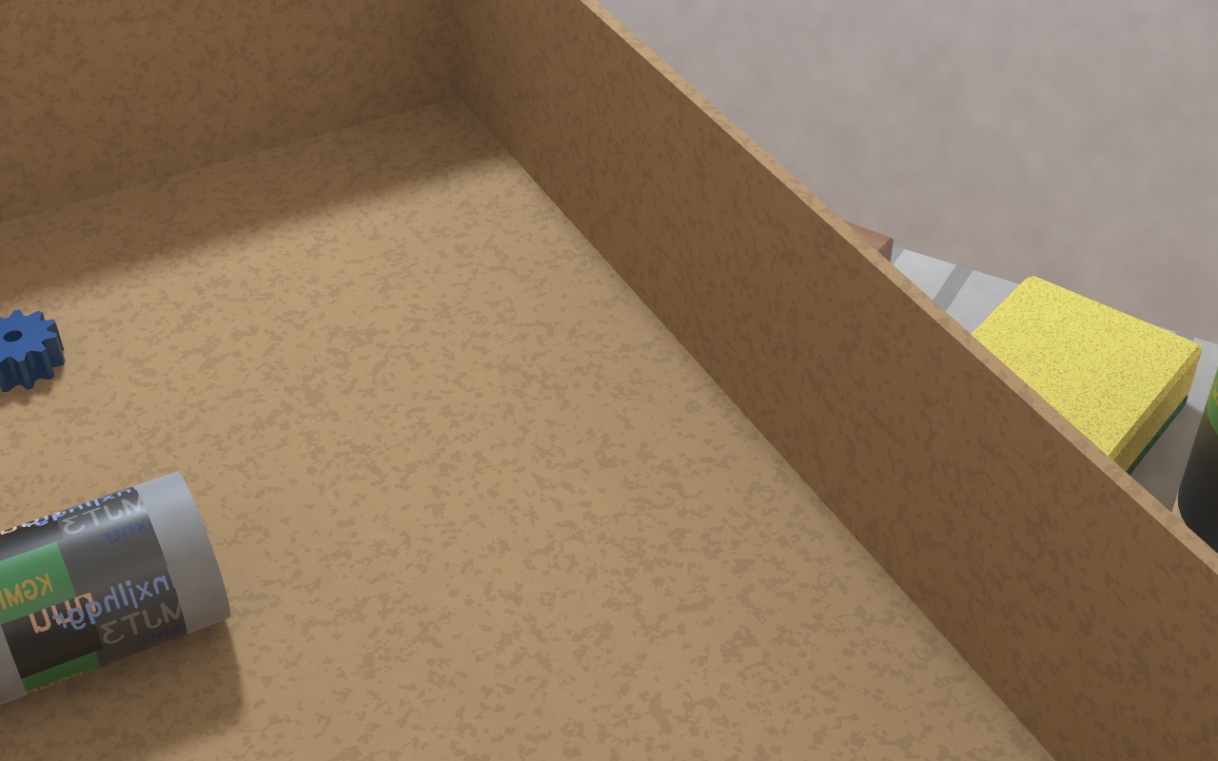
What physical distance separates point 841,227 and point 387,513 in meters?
0.197

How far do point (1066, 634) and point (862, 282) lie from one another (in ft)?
0.415

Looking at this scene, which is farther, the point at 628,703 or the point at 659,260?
the point at 659,260

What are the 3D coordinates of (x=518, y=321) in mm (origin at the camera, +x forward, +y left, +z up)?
(671, 38, 25)

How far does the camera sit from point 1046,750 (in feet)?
1.658

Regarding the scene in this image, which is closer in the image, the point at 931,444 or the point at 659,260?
the point at 931,444

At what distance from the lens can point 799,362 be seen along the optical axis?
1.872ft

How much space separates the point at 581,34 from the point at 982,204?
0.481 meters

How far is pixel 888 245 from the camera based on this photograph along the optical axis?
684 mm

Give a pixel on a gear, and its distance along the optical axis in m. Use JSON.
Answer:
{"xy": [28, 349], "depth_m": 0.637}

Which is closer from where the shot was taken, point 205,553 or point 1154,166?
point 205,553

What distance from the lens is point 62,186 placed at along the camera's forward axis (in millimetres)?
733

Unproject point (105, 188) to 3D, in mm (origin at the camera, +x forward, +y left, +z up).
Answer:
(744, 235, 89)

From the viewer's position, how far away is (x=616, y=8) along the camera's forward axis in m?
1.192

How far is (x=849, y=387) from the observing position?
54.4 centimetres

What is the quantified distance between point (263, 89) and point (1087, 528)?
1.516ft

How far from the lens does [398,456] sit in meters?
0.610

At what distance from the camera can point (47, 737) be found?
51.2cm
